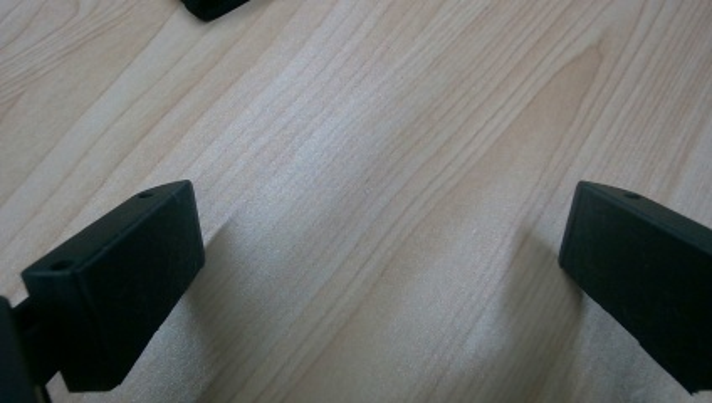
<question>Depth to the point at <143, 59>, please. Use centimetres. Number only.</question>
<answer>11.9</answer>
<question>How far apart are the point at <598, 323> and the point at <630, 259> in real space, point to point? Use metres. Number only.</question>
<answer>0.030</answer>
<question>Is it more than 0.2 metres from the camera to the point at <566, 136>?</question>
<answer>no</answer>
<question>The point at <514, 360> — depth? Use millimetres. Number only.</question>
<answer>86</answer>
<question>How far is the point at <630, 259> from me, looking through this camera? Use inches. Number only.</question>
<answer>2.7</answer>
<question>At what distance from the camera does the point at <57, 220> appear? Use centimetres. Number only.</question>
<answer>9.7</answer>
